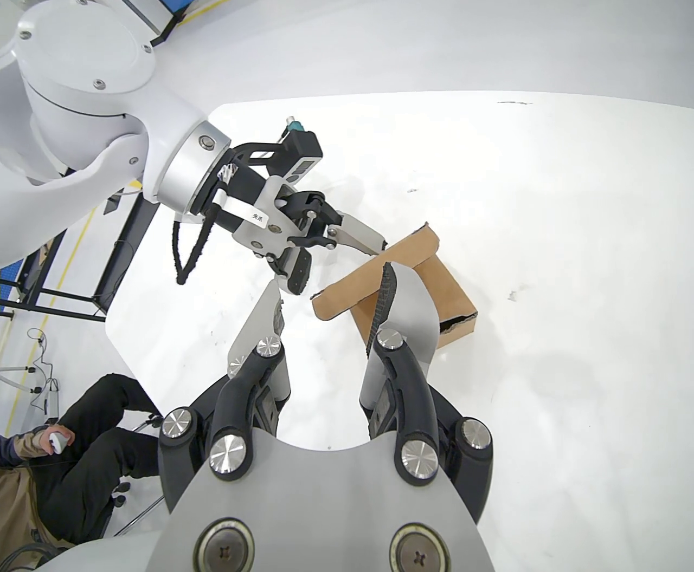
depth from camera for point (497, 127)
No need to be exact. Tell me briefly.
=> Maybe 11 inches.
ok so point (542, 439) and point (533, 177), which one is further away from the camera in this shot
Tell me briefly.
=> That would be point (533, 177).
From this vantage point, how far off is point (116, 210)? No need to be exact. Tell me briefly.
=> The depth is 80 inches.
Looking at this photo, what's the depth of point (413, 309)? No need to be exact. Tell me briefly.
=> 4 inches from the camera.
which one is more distant point (267, 13) or point (279, 451)
Tell me briefly.
=> That would be point (267, 13).
Estimate how far point (279, 451) lies from point (542, 439) in the physical scene. No need to be exact. Tell me briefly.
=> roughly 10 inches
What's the length of the vector from point (413, 309) to point (497, 127)? No need to be exact. Tell me briefly.
=> approx 12 inches
